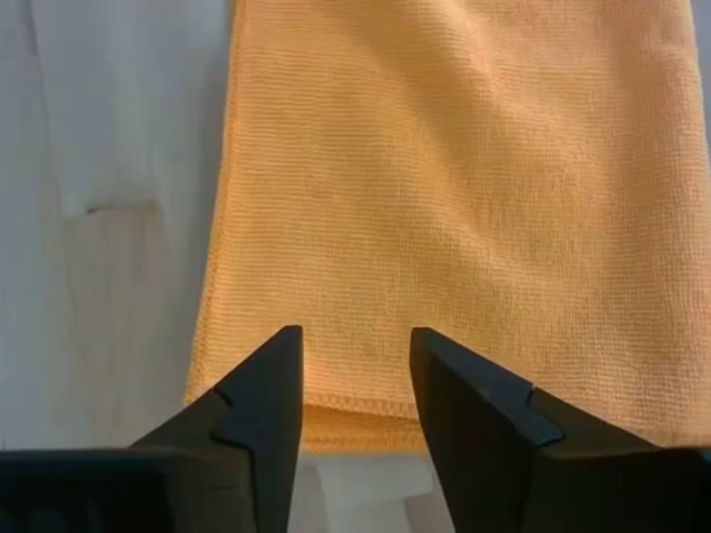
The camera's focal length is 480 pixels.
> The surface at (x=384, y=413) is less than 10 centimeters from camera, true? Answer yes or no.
no
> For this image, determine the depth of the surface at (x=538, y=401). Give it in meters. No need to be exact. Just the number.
0.07
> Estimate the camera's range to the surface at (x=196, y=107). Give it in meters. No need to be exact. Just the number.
0.21
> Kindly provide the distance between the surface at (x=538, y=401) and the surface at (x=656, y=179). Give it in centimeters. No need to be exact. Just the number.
16
